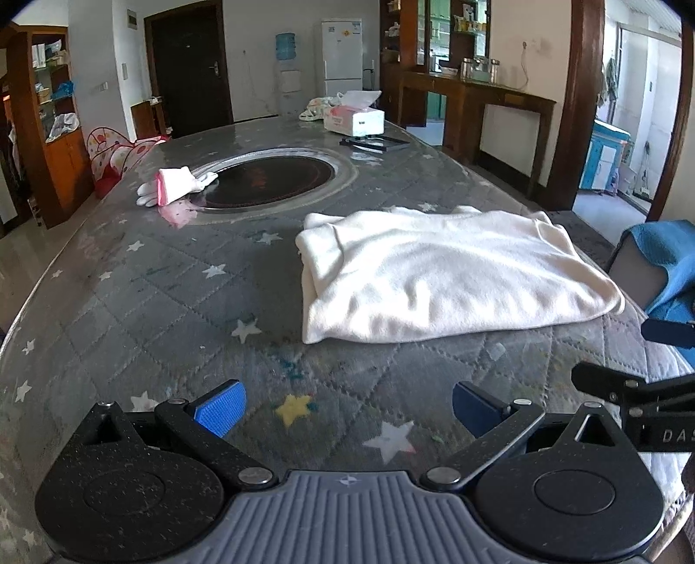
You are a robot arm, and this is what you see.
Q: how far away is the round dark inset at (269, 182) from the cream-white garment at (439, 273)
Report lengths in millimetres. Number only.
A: 318
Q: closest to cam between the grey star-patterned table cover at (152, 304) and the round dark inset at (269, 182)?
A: grey star-patterned table cover
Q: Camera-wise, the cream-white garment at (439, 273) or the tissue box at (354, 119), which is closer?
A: cream-white garment
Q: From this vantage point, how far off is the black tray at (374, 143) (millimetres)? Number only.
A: 577
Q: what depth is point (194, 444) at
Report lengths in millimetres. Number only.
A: 69
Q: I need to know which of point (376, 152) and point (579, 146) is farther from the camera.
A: point (579, 146)
